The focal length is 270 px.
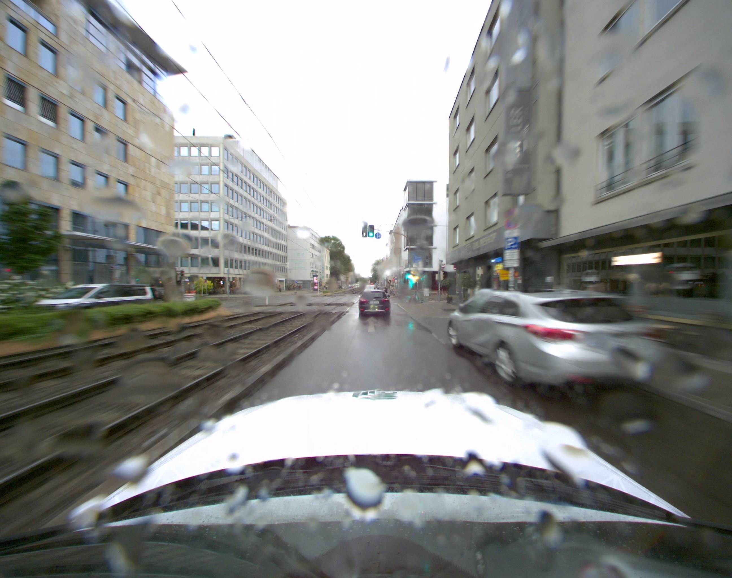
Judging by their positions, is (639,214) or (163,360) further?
(639,214)

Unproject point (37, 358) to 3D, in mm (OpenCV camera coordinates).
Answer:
(-7376, 1540, 6049)

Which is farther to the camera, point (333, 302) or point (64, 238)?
point (333, 302)

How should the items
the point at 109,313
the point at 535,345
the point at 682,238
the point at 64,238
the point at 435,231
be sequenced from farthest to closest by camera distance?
the point at 435,231 > the point at 64,238 > the point at 109,313 > the point at 682,238 > the point at 535,345

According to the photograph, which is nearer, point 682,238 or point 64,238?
point 682,238

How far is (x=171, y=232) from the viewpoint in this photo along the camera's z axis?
27749mm

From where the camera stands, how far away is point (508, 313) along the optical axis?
446 cm

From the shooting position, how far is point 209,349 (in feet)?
23.8

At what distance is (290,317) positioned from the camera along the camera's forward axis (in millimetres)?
14583

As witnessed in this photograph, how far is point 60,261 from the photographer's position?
18.0m

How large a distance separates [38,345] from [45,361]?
1.27 meters

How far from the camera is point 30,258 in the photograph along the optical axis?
526 inches

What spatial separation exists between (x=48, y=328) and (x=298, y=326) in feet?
23.7

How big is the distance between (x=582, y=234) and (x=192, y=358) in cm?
1058

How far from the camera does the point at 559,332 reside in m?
3.53

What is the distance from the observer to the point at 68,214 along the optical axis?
18.3 meters

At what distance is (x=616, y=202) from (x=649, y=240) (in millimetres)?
1543

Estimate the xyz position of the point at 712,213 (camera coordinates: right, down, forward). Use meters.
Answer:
(6.12, -1.32, 4.91)

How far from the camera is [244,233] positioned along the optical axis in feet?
192

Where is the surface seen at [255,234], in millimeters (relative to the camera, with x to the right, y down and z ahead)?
(-26709, -11992, 63179)

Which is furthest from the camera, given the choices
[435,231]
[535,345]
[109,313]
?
[435,231]

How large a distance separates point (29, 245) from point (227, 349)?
1450cm

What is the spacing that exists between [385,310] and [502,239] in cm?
702
